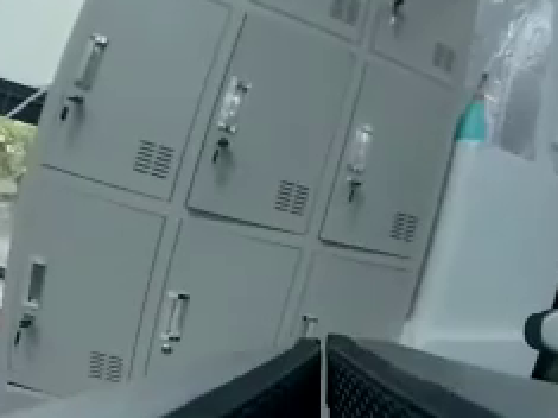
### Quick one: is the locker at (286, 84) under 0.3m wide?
yes

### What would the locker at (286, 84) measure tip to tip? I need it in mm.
428mm

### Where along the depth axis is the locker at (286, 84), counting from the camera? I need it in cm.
74.6cm

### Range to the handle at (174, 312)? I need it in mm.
676mm

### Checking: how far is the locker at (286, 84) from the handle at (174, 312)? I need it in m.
0.528m

